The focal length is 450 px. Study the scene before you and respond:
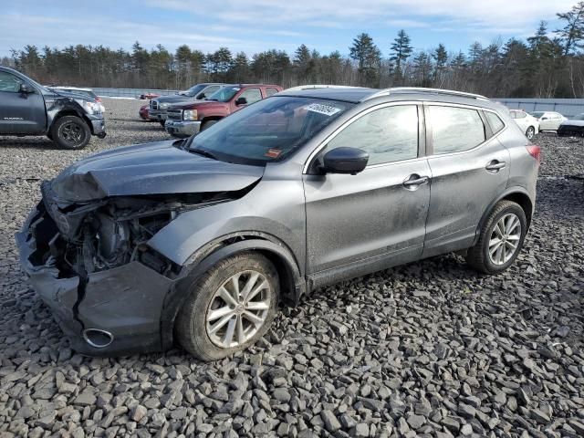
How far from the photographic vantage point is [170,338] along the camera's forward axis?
106 inches

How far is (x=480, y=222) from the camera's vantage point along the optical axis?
409 cm

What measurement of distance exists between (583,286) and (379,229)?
2311mm

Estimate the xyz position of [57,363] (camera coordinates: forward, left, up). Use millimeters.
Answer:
(2791, 1446, -894)

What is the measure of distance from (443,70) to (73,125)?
236ft

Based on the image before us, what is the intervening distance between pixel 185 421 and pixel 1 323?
5.65 feet

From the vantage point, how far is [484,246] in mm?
4188

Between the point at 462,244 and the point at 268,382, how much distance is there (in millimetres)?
2233

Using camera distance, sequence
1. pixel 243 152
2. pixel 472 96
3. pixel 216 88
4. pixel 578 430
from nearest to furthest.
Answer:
pixel 578 430 < pixel 243 152 < pixel 472 96 < pixel 216 88

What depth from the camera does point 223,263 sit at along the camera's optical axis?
2719 mm

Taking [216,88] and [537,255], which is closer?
[537,255]

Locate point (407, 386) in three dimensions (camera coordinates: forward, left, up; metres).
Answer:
(2.75, -0.70, -1.02)

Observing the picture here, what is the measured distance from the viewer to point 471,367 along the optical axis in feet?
9.80

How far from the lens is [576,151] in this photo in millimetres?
16000

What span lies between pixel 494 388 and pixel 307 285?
1.33m

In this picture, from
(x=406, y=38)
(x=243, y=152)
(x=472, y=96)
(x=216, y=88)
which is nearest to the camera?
(x=243, y=152)

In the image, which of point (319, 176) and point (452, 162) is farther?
point (452, 162)

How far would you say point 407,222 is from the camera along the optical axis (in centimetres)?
353

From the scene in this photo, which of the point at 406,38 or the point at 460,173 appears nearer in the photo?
the point at 460,173

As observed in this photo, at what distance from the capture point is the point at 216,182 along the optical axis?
2758 mm

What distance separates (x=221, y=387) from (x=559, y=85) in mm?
67142

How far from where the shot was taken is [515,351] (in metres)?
3.18

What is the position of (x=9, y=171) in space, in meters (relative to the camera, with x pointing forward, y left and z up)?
(8.32, 5.20, 0.88)
